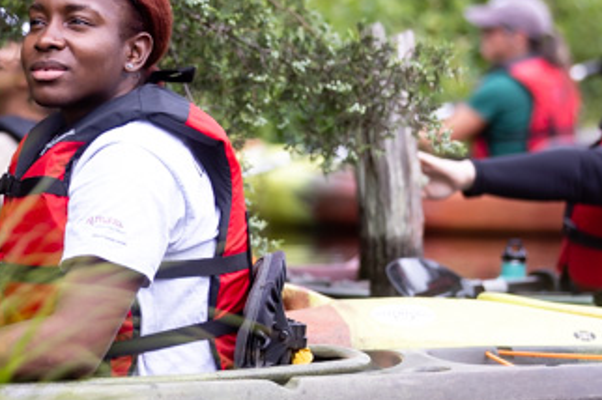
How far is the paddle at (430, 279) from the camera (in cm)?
1128.9
